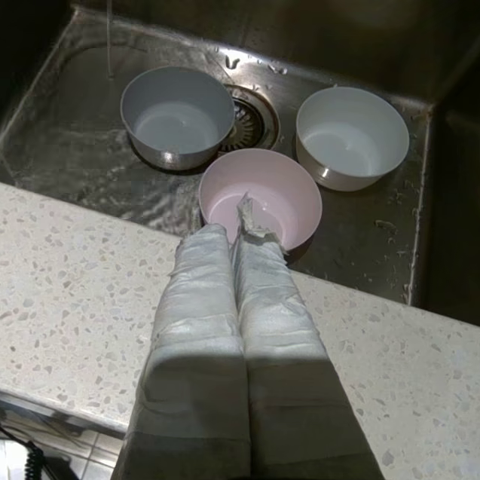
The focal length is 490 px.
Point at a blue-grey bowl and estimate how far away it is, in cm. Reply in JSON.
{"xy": [177, 115], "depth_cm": 57.1}
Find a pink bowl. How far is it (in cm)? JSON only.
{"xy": [273, 192], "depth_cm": 52.4}
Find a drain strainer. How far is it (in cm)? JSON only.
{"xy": [249, 126], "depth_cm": 57.0}
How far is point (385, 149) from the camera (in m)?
0.551
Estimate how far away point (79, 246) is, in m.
0.240
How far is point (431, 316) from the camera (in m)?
0.240
